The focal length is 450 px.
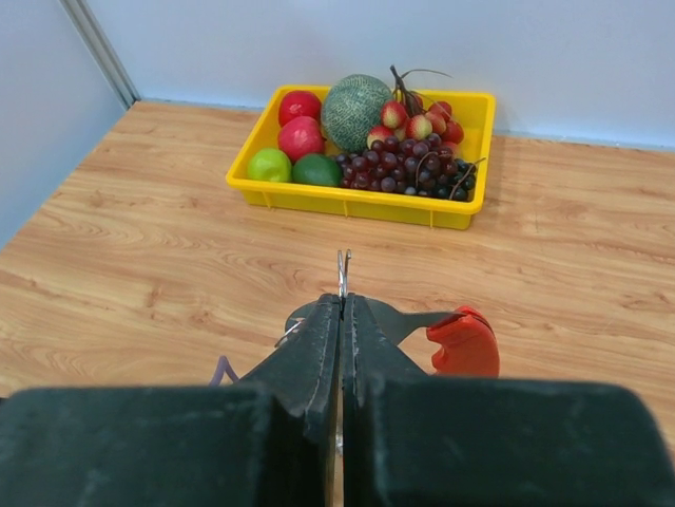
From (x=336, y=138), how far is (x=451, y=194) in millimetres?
201

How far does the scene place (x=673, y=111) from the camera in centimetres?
64.0

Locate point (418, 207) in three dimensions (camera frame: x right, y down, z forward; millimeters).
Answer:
(107, -61, 600)

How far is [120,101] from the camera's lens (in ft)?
3.20

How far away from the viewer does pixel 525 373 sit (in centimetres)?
50.1

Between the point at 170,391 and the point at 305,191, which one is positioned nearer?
the point at 170,391

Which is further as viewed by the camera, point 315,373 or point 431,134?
point 431,134

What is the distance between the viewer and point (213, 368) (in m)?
0.57

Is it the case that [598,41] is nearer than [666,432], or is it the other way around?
[666,432]

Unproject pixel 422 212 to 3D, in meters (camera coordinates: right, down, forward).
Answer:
(0.116, -0.055, 0.617)

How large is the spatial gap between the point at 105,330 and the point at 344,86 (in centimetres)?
48.6

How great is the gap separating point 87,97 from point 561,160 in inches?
34.92

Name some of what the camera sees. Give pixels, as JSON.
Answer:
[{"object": "keyring", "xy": [344, 277]}, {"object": "red key", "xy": [464, 343]}]

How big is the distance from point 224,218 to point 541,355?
48.9cm

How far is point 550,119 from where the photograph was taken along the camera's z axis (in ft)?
2.34

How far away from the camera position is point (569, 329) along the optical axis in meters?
0.52

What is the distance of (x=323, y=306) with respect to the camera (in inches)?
5.06

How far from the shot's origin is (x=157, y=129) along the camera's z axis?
0.89 metres
